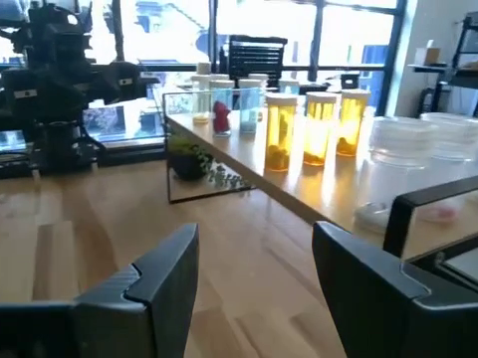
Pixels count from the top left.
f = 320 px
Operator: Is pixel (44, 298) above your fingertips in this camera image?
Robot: no
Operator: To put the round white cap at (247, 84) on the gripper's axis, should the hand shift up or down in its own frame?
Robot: up
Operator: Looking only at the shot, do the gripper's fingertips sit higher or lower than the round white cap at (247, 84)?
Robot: lower
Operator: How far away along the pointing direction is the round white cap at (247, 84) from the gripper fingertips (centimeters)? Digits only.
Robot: 29.1
